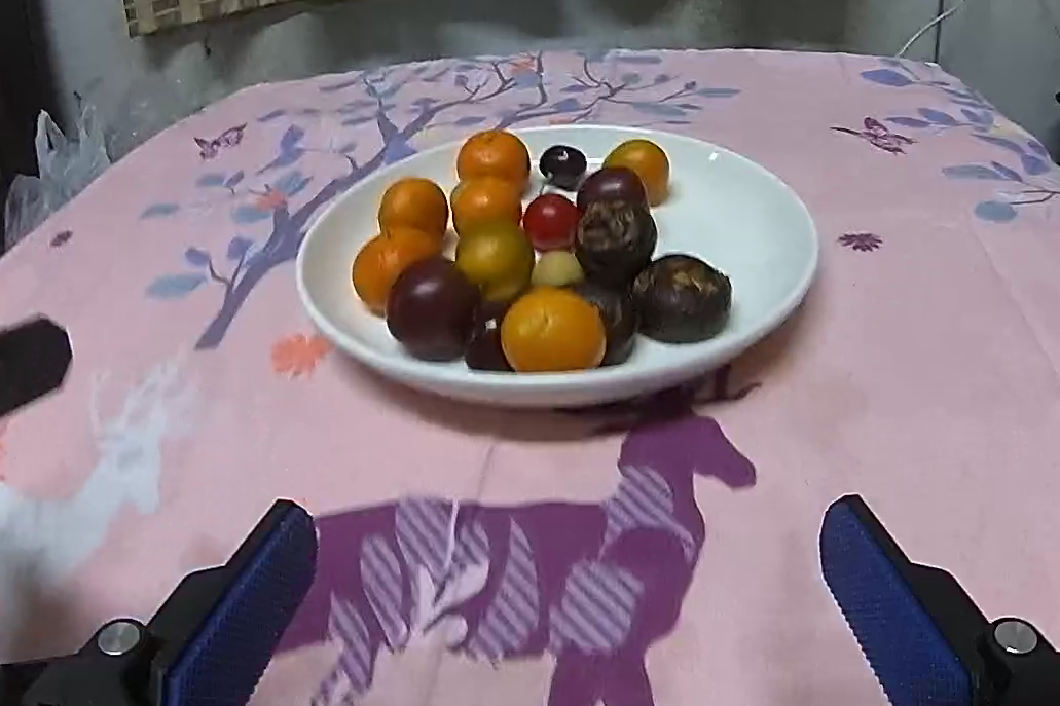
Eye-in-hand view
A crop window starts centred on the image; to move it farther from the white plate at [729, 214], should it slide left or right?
Left
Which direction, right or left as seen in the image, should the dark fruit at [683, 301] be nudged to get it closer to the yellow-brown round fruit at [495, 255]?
Left
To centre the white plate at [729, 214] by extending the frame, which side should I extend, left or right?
Right
